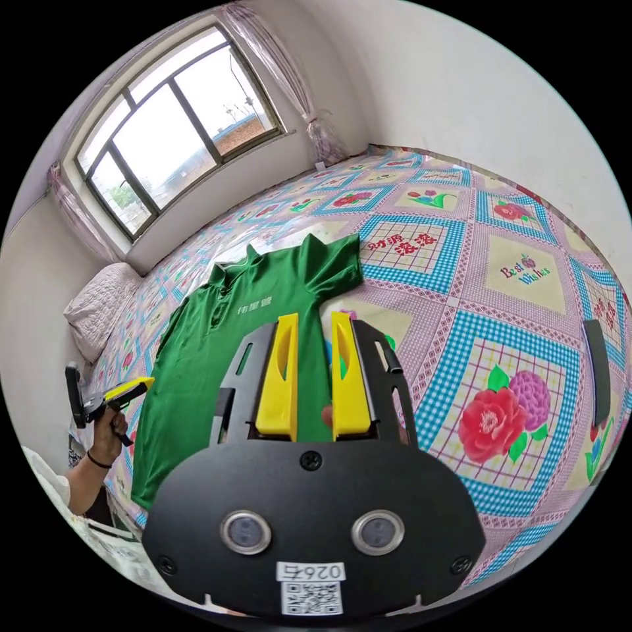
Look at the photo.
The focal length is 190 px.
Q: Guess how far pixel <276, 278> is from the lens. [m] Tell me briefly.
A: The distance from the camera to pixel <276, 278> is 0.516 metres.
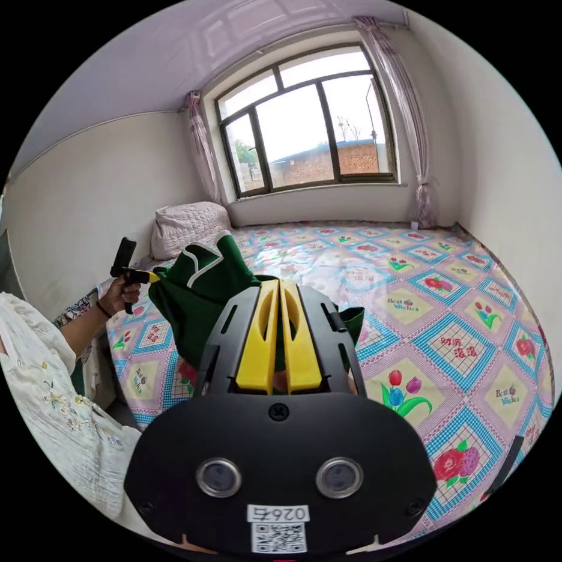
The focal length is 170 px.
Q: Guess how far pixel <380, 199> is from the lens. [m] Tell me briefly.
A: The distance from the camera to pixel <380, 199> is 1.616 metres.
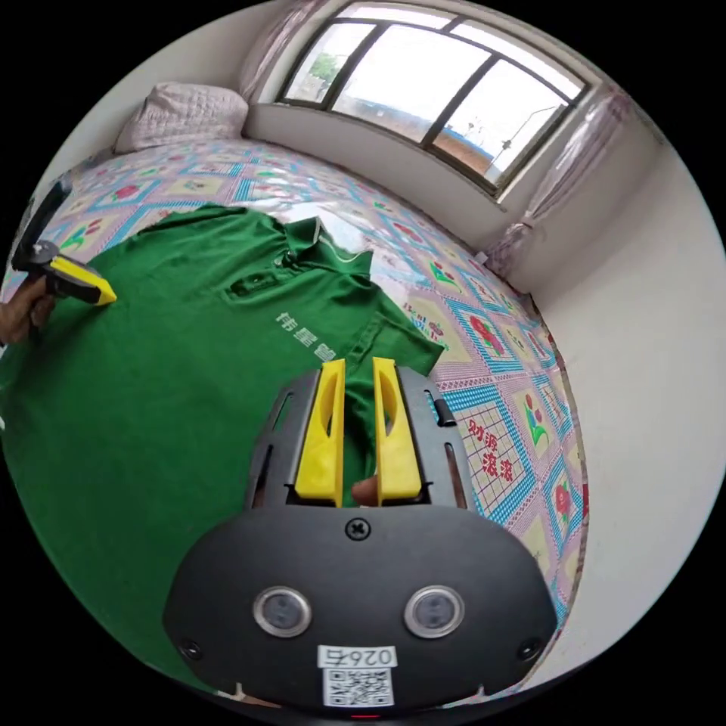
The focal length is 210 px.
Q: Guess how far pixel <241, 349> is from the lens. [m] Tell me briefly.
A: The distance from the camera to pixel <241, 349> is 0.261 metres.
